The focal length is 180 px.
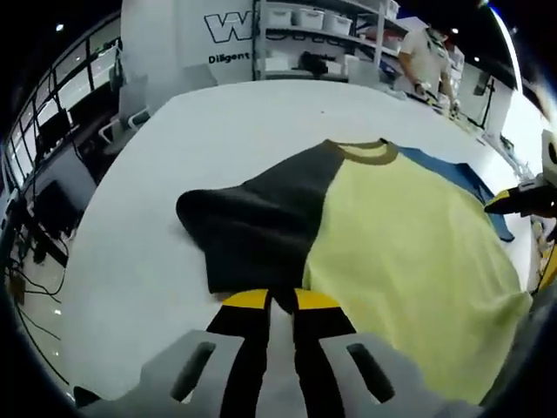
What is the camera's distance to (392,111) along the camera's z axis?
49.7cm

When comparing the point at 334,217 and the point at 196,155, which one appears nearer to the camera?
the point at 334,217

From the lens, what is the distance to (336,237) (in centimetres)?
15.2

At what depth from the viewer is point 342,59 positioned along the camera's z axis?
168.1 cm

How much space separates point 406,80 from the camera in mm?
923

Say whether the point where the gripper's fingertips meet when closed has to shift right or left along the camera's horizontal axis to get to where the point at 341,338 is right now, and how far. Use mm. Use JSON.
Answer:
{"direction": "right", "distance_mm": 26}

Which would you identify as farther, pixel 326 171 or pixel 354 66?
pixel 354 66

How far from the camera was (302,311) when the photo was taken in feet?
0.265

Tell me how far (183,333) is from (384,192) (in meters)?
0.245

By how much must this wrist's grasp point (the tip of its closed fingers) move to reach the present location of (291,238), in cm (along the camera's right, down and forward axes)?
(1.0, -2.7, 2.2)

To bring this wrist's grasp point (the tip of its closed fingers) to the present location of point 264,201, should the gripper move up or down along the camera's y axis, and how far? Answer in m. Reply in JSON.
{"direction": "up", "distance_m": 0.057}

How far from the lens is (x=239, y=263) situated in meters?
0.130

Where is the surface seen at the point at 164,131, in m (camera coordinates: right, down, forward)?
(-0.276, -0.182, 0.339)

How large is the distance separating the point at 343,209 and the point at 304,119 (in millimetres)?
252

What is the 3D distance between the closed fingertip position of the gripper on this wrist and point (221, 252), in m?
0.049

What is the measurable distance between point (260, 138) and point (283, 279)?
0.233 meters

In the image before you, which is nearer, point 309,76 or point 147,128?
point 147,128

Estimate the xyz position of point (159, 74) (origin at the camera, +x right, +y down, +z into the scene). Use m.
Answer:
(-1.167, -1.274, 1.093)

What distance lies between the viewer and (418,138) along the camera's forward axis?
0.350m

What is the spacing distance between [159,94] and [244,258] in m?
1.906

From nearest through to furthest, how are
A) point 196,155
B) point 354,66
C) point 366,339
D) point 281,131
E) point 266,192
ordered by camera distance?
point 366,339 → point 266,192 → point 196,155 → point 281,131 → point 354,66

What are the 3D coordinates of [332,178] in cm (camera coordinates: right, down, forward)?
(5.8, -3.5, 20.7)

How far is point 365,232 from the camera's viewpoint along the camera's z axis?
15.7 centimetres

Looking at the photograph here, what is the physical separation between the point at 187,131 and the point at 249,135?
14.5 cm

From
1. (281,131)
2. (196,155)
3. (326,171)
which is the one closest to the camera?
(326,171)

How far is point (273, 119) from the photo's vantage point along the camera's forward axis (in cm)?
34.2

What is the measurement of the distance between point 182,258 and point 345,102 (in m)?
0.589
